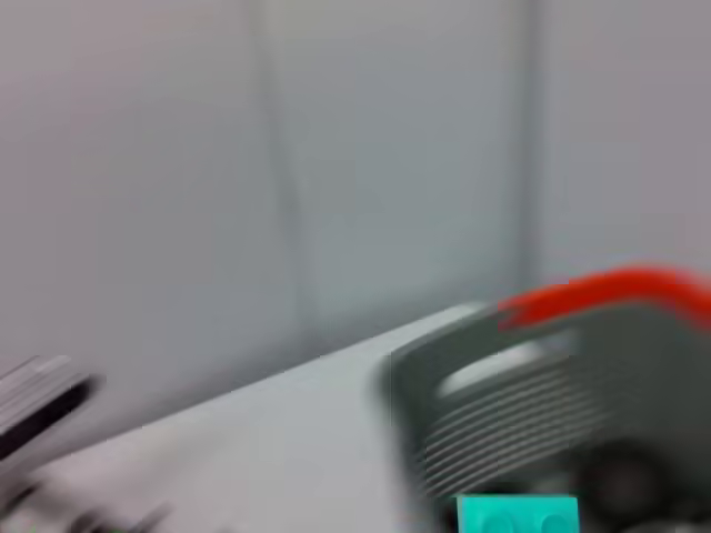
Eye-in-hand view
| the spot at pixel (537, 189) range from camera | 852 millimeters |
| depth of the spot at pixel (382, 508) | 611 millimeters |
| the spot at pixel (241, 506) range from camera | 638 millimeters |
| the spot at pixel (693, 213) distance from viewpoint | 575 millimeters |
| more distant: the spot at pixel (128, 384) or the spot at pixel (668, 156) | the spot at pixel (128, 384) |
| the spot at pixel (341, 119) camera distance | 726 millimeters |
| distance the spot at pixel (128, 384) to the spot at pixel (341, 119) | 389 millimeters |
